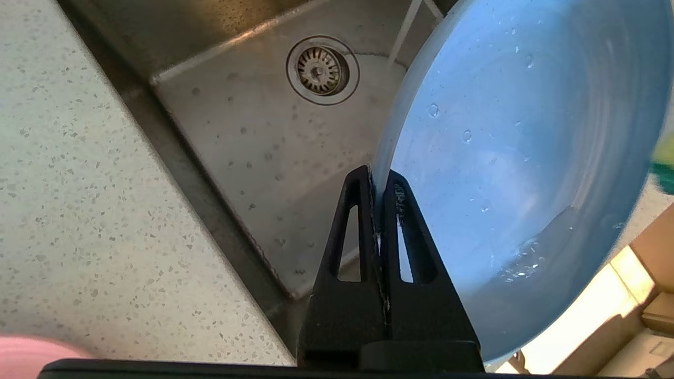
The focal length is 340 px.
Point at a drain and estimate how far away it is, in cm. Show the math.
Location: (321, 63)
Opposite edges: (286, 70), (359, 70)
Apparent size = 359 - 286 = 73 px
True size ≈ 12.0 cm
Depth = focal length · true size / apparent size = 340 · 12.0 / 73 = 55.9 cm
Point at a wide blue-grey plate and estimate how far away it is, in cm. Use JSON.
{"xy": [532, 236], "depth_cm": 21.5}
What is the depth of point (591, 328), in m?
1.18
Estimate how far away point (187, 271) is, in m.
0.26
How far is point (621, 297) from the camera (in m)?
1.23
